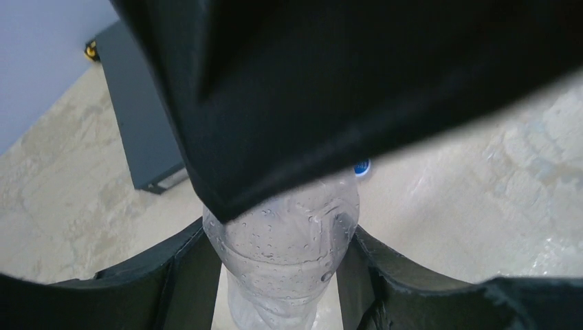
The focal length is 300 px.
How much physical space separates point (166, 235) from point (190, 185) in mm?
69

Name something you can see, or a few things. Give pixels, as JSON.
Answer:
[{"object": "clear bottle", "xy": [289, 237]}]

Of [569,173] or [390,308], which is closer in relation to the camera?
[390,308]

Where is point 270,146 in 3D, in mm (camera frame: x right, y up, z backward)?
(-5, 4, -61)

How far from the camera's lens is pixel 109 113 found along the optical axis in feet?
1.531

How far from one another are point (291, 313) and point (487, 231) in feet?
0.822

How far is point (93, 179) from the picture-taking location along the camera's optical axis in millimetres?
434

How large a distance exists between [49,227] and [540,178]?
0.623 m

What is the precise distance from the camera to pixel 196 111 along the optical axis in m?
0.067

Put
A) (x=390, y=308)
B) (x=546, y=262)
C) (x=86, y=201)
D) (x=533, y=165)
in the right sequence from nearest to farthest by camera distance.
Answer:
(x=390, y=308) < (x=546, y=262) < (x=533, y=165) < (x=86, y=201)

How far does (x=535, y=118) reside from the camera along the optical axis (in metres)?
0.311

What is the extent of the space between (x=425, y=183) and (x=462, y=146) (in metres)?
0.057

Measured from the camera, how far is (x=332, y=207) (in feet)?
0.311

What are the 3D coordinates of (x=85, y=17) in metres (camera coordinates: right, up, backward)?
(-0.334, 0.237, -0.468)

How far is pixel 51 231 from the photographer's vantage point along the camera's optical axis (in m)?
0.424

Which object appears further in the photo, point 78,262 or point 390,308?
point 78,262

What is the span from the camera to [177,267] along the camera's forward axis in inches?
3.24

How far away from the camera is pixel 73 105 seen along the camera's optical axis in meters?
0.494
